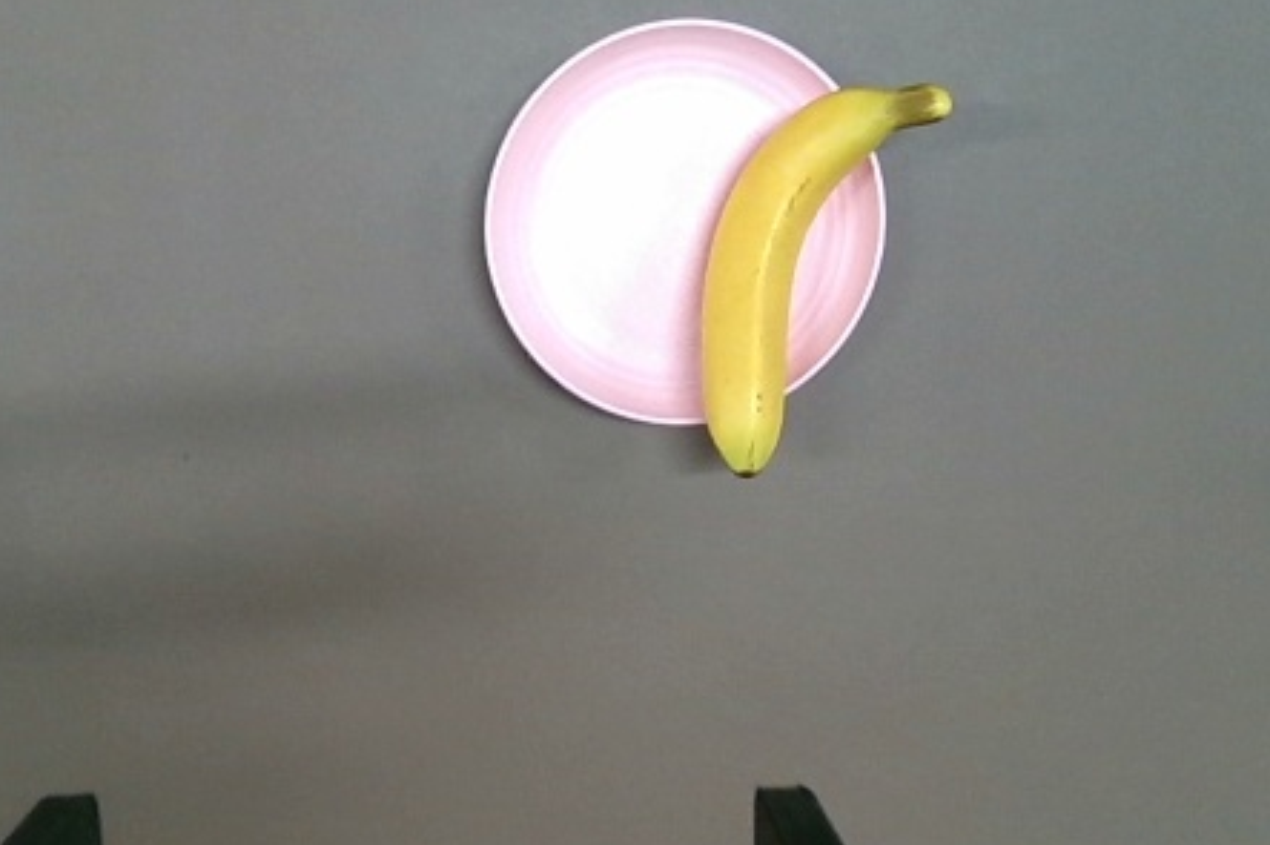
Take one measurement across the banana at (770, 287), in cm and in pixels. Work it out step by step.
True size ≈ 16.3 cm
Edge pixels: (706, 412), (873, 89)
Apparent size = √((873 - 706)² + (412 - 89)²) = 364 px
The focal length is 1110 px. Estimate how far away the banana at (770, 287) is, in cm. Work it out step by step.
Depth = focal length · true size / apparent size = 1110 · 16.3 / 364 = 49.7 cm
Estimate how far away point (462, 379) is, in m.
0.575
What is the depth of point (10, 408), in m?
0.576
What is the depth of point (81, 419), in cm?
57.8
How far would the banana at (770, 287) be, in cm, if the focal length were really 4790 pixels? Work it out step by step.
Depth = focal length · true size / apparent size = 4790 · 16.3 / 364 = 214.5 cm
